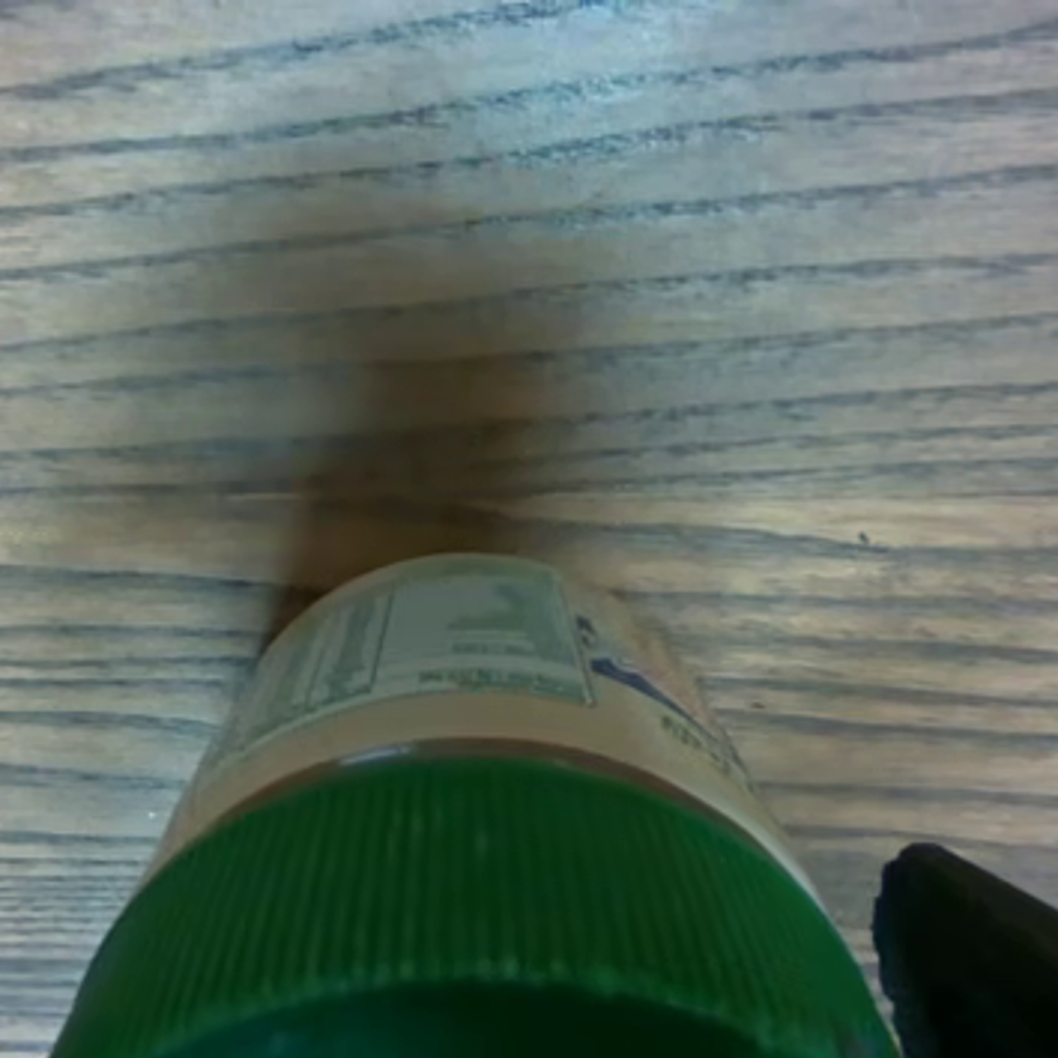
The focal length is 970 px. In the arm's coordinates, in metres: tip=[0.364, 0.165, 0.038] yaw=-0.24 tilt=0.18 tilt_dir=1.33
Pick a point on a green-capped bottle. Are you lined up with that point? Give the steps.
Green-capped bottle: at (467, 868)
Spot straight below the gripper: (425, 703)
Offset right in the image ≈ 0.003 m
Offset up in the image ≈ 0.019 m (measured in the arm's xy plane; from this camera angle, the point appears below the landing spot)
Image right, in the arm's axes = (cos(yaw), sin(yaw)) = (cos(-0.24), sin(-0.24)) = (0.971, -0.238)
Image up, in the arm's axes = (-sin(yaw), cos(yaw)) = (0.238, 0.971)
Move = offset right · image right + offset up · image up = 0.003 · (0.971, -0.238) + 0.019 · (0.238, 0.971) = (0.007, 0.018) m
Goal = tip + move = (0.364, 0.165) + (0.007, 0.018) = (0.371, 0.183) m
Length of the move = √(0.007² + 0.018²) = 0.019 m
Lined up (within 0.02 m)? 0.019 < 0.02, so yes
